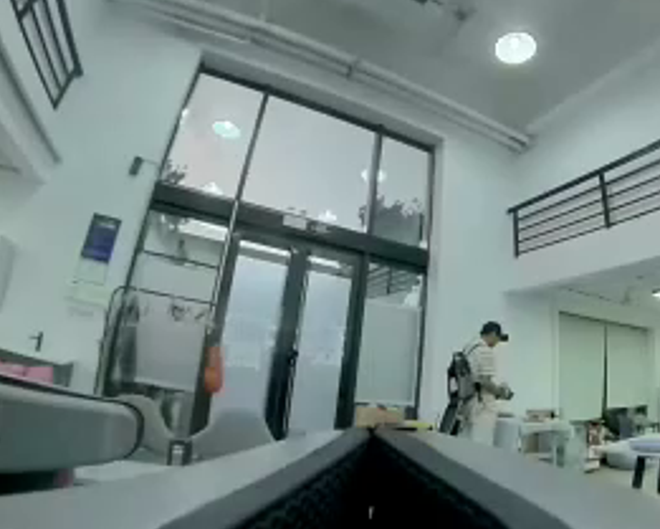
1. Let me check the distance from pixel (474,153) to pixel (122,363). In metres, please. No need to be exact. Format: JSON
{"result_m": 5.39}
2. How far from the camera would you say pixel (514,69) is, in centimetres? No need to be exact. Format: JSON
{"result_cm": 505}
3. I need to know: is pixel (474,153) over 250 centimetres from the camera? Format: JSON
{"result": true}
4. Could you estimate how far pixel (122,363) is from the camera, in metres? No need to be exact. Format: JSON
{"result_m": 3.60}
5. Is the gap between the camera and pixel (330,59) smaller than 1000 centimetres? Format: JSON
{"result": true}
